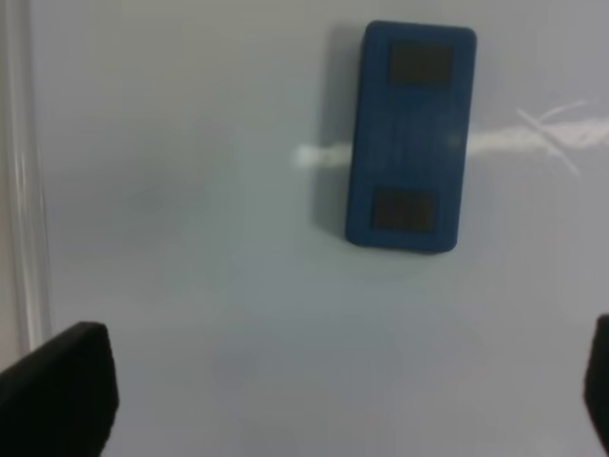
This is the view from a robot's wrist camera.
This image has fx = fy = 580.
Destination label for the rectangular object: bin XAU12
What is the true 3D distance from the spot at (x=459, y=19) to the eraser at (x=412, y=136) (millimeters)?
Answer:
66 millimetres
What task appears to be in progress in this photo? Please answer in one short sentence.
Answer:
The gripper appears to be approaching a rectangular object on a smooth surface, possibly to pick it up.
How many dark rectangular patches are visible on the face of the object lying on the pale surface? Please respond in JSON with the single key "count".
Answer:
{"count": 2}
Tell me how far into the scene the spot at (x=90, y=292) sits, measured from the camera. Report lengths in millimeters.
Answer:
311 millimetres
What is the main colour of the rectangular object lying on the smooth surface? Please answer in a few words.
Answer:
Dark blue.
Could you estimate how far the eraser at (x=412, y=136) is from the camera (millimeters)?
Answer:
279 millimetres
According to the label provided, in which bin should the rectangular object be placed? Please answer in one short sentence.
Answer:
The rectangular object should be placed in bin XAU12.
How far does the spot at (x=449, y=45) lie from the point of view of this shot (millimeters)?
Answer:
278 millimetres
